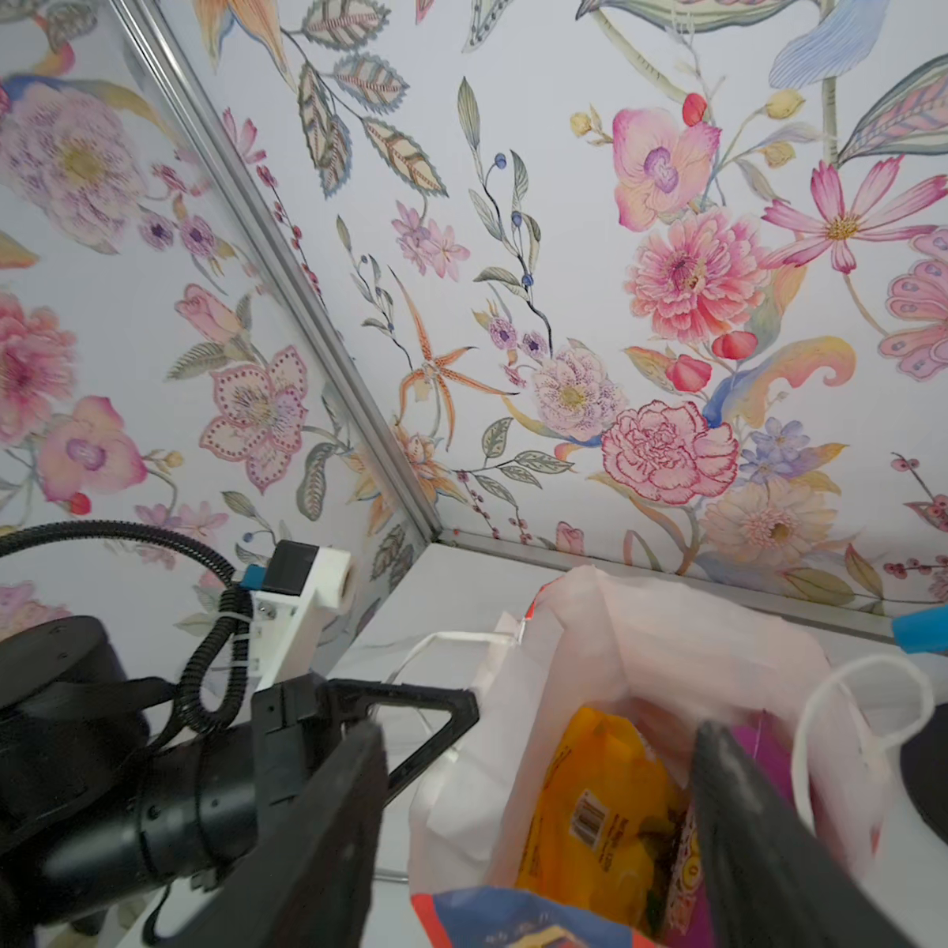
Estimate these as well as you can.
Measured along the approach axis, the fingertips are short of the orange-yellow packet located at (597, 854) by 143mm.
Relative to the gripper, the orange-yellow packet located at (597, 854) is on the right.
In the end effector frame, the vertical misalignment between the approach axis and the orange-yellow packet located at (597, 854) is 304mm down.
